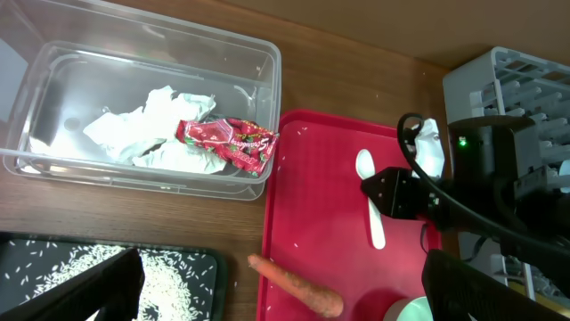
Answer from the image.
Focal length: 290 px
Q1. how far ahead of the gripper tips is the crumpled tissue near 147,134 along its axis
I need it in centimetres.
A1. Roughly 27.2cm

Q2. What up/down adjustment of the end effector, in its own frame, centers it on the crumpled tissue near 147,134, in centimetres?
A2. 5.8cm down

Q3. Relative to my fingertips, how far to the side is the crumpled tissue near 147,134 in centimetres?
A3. 17.5cm to the left

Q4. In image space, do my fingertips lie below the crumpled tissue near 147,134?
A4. Yes

